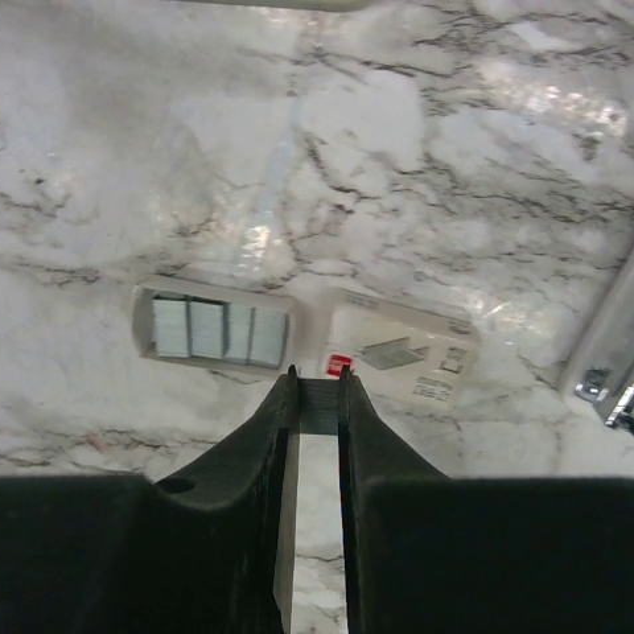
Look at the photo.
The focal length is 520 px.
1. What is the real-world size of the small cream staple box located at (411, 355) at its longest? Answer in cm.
5.4 centimetres
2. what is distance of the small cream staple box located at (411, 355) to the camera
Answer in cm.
18.6 centimetres
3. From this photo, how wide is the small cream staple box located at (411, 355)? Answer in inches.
1.3 inches
